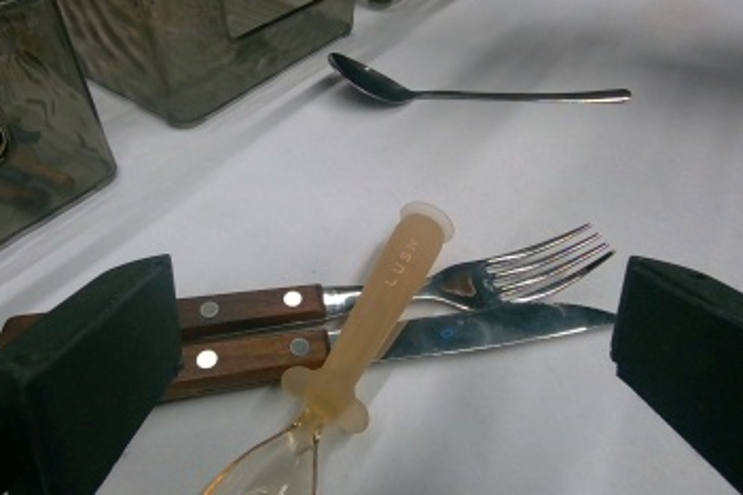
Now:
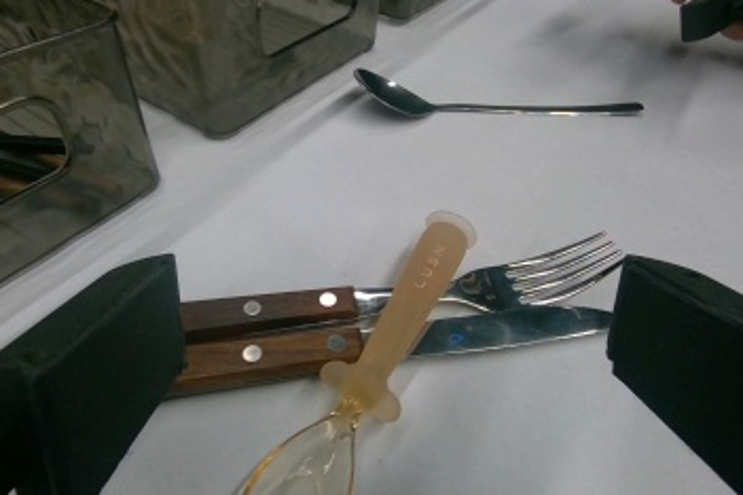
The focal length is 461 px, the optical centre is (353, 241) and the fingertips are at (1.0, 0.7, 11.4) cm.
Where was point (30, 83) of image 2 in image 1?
out of view
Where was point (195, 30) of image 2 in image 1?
[152, 10]
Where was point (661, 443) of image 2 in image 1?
[650, 449]
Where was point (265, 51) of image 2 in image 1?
[231, 34]
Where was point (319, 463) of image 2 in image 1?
[277, 479]
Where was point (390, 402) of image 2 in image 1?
[357, 411]
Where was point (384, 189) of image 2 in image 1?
[358, 179]
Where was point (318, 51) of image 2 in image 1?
[291, 35]
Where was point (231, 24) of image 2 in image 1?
[193, 4]
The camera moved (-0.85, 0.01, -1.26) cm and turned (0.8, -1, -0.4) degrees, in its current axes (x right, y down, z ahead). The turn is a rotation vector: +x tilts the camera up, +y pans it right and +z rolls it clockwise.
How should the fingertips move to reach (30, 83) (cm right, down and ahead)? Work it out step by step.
In image 1: out of view, so can't triangulate
Depth by eye ≈ 14.5 cm
Right of the camera = (x - centre x) · depth / focal length = (30 - 353) · 14.5 / 461 = -10.2 cm
Down from the camera = (y - centre y) · depth / focal length = (83 - 241) · 14.5 / 461 = -5.0 cm
Offset = (right, down, depth) - fingertips = (-10.2, -5.0, 14.5) - (1.0, 0.7, 11.4) = (-11.2, -5.7, 3.1) cm
Between the fingers? no
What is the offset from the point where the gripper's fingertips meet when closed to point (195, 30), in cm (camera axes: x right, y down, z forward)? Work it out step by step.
In image 1: (152, 10)
Lens distortion: small
Corrected for the turn = (152, 10) rotated by (-0.8, 1, 0.4) degrees = (164, 18)
Disparity in x = 164 - 195 = -31 px
Pixels from centre = 164 - 353 = -189 px
Depth = (focal length · move right - pixels from centre · move ahead) / disparity = (461 · (-0.85) - (-189) · (-1.26)) / (-31) = (-391.85 - 238.14) / (-31) = -629.99 / (-31) = 20.3 cm
Right of the camera = (x - centre x) · depth / focal length = (195 - 353) · 20.3 / 461 = -7.0 cm
Down from the camera = (y - centre y) · depth / focal length = (30 - 241) · 20.3 / 461 = -9.3 cm
Offset = (right, down, depth) - fingertips = (-7.0, -9.3, 20.3) - (1.0, 0.7, 11.4) = (-8.0, -10.0, 8.9) cm
Between the fingers? no
